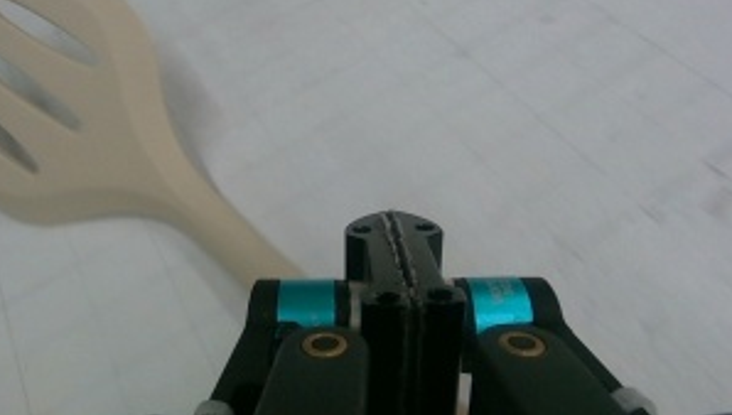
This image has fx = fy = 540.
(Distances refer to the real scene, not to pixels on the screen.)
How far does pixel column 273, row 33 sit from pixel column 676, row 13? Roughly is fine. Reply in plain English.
The distance separating pixel column 676, row 13 and pixel column 273, row 33 is roughly 14 centimeters.
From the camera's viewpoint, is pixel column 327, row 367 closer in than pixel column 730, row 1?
yep
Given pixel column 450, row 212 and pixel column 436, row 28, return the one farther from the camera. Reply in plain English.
Between pixel column 450, row 212 and pixel column 436, row 28, the greater distance from the camera belongs to pixel column 436, row 28.
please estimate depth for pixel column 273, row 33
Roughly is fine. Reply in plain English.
From the viewpoint of this photo, pixel column 273, row 33 is 20 centimeters away.
